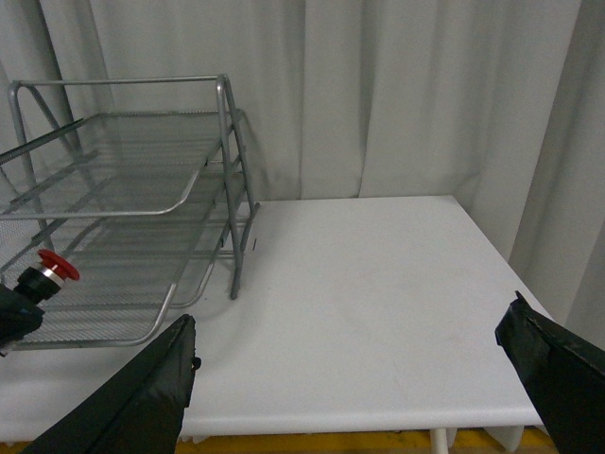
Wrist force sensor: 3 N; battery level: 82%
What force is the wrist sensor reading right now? 3 N.
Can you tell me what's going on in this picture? A mostly empty white table with a silver mesh rack on its left side stands in front of pale curtains, with dark gripper fingers at the bottom edges and a red-topped button at the left.
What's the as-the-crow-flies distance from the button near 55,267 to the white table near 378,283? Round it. 38 centimeters.
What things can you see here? A white table, a mesh rack, a red-topped button, pale curtains and dark gripper fingers.
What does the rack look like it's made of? Silver-colored metal and wire mesh.
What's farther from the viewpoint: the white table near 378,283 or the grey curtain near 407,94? The grey curtain.
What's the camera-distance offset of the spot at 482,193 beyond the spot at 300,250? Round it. 10 centimeters.
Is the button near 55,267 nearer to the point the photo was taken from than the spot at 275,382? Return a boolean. True
